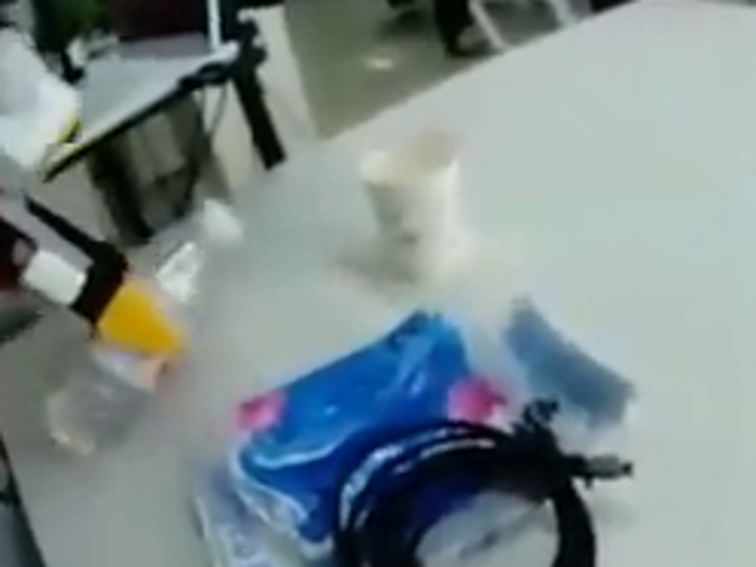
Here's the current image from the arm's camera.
What's the biggest dimension of the cup?
A. 9 cm B. 5 cm
Answer: A
I'd like to know the width of the cup.
A. 6 cm B. 3 cm
Answer: A
Depth estimate for the blue tissue pack, please.
A. 21 cm B. 14 cm C. 10 cm D. 31 cm
Answer: D
How much is the distance from the cup at pixel (425, 199) to the blue tissue pack at pixel (303, 434)?
A. 10 cm B. 17 cm
Answer: B
